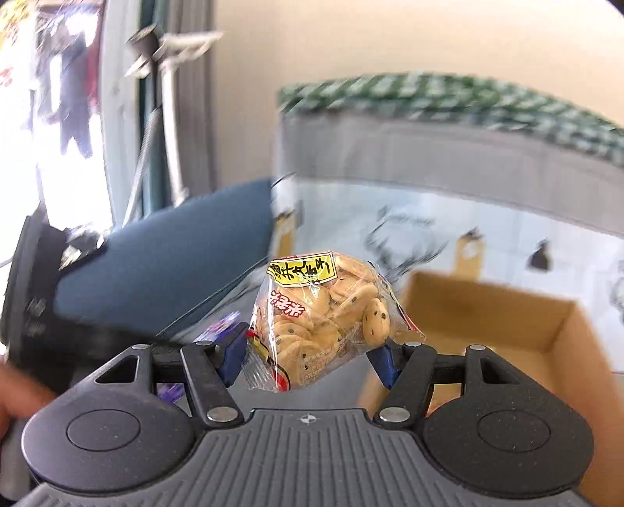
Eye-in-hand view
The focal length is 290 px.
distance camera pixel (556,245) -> 17.8 in
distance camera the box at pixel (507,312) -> 13.9 in
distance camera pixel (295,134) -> 26.4 in
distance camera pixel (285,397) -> 13.4 in
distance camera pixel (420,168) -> 23.2 in
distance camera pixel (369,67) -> 27.9 in
